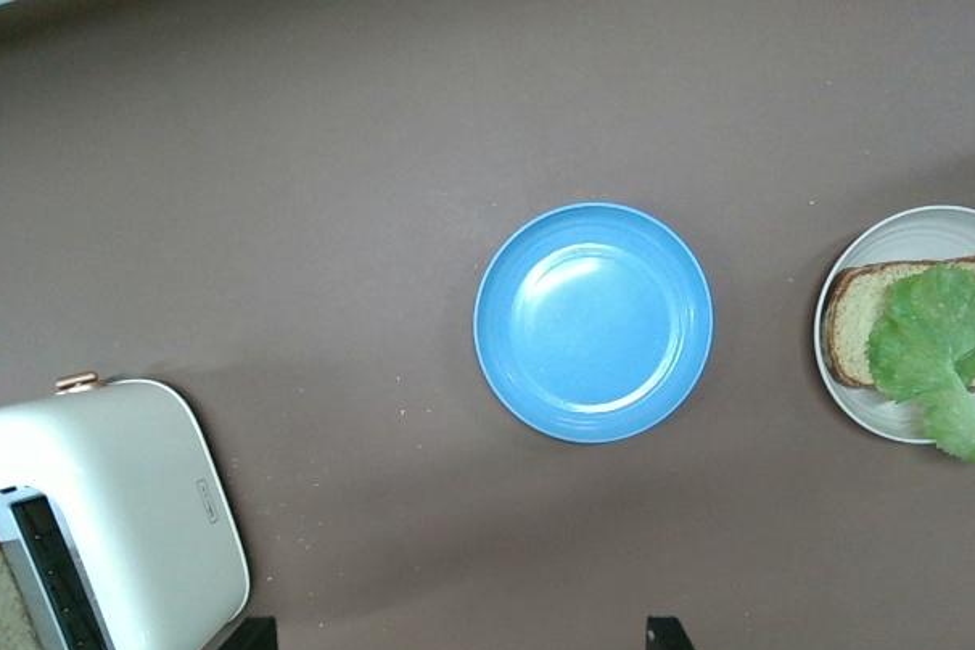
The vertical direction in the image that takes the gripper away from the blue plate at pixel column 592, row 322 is down.
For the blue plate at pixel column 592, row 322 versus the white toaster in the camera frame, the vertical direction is up.
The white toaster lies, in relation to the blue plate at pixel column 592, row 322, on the left side of it in the image.
